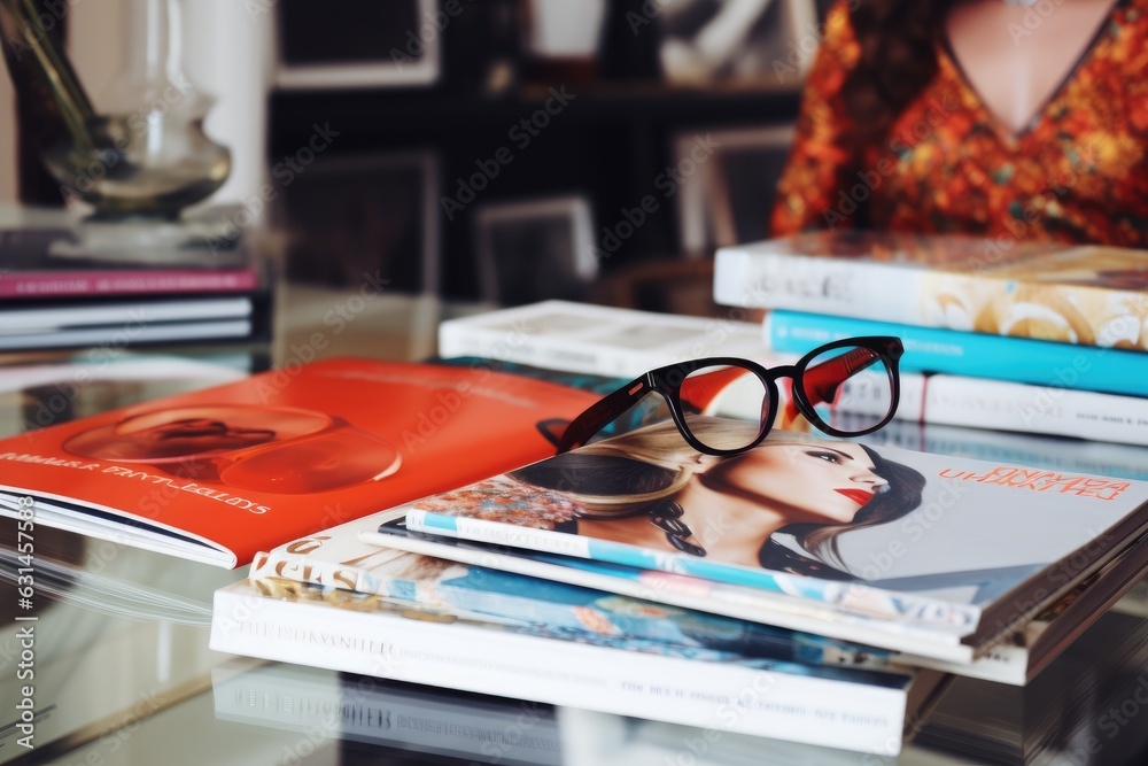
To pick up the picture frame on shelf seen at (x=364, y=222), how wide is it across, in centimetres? 21.9 cm.
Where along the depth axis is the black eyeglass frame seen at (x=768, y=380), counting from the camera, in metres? 0.877 m.
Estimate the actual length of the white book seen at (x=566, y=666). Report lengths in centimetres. 27.3 cm.
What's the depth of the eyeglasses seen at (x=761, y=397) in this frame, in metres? 0.979 m.
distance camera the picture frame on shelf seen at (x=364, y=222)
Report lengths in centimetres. 242.5 cm.
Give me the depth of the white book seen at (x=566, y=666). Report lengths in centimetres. 71.8 cm.
